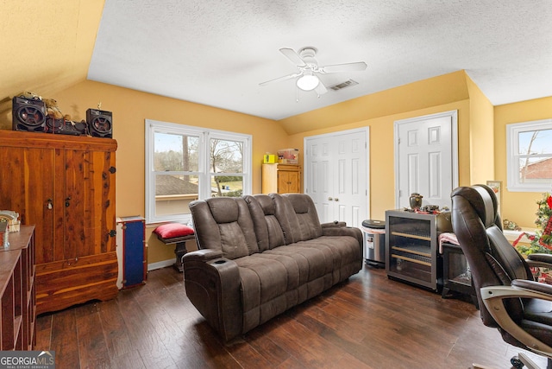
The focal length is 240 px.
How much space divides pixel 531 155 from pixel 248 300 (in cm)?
524

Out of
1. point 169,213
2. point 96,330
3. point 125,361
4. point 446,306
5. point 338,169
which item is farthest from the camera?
point 338,169

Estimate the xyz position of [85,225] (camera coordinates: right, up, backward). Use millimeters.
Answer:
(-2063, -440, -2633)

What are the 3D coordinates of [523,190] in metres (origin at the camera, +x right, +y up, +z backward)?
(4.24, -0.10, -4.15)

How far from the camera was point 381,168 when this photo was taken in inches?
165

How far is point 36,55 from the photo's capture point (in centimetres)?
205

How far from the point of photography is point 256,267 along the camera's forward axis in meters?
2.22

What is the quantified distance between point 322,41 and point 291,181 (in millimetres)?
3175

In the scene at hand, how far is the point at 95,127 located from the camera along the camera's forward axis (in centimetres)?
276

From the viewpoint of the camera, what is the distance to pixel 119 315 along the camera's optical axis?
2383 millimetres

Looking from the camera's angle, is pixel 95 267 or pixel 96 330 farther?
pixel 95 267

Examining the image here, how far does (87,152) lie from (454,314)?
412 centimetres

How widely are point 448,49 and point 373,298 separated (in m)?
2.76

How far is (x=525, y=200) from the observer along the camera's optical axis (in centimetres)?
414

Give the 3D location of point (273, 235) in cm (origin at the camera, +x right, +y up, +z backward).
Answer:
(-3, -63, -301)

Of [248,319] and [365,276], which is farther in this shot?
[365,276]

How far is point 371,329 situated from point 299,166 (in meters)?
3.75

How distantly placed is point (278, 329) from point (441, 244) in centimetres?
208

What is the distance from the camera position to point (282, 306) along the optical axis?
2277 millimetres

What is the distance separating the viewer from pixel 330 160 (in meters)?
4.94

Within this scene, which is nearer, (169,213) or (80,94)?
(80,94)

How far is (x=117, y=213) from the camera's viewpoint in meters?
3.43

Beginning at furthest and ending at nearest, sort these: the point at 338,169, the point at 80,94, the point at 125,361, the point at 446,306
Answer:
the point at 338,169 > the point at 80,94 > the point at 446,306 > the point at 125,361
